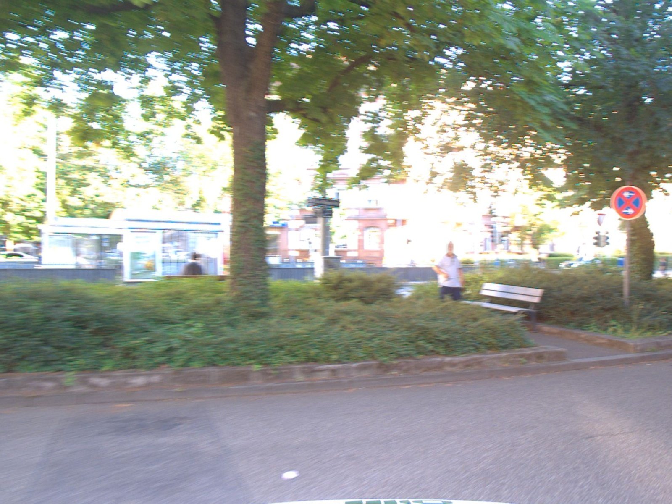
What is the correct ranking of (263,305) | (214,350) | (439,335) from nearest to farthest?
(214,350) → (439,335) → (263,305)

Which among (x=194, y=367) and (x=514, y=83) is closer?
(x=194, y=367)

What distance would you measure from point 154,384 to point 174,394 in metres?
0.28

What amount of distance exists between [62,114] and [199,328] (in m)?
8.62

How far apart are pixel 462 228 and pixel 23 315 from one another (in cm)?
6228

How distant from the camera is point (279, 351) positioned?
8467 mm

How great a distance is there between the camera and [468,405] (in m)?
7.14

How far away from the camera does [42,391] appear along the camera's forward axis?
745 centimetres

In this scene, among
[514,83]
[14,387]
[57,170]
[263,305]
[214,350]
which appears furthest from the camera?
[57,170]

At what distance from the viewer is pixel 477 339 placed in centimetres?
952

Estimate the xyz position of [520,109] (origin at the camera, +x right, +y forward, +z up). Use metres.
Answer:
(3.39, 12.33, 2.50)

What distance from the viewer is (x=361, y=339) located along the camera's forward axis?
8.92 m

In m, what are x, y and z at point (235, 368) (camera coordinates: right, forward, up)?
(-1.18, 8.01, -1.30)

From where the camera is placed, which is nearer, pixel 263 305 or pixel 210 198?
pixel 263 305

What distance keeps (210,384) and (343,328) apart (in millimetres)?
2281

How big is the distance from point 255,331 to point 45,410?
2530 mm

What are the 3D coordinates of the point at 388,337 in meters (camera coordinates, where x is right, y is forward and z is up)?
(0.70, 9.05, -1.10)

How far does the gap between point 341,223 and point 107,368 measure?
56508 millimetres

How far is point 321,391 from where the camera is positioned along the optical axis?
7983 mm

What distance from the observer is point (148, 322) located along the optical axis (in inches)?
333

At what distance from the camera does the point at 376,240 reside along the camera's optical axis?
6342 centimetres

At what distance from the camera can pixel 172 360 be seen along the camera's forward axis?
8119 millimetres
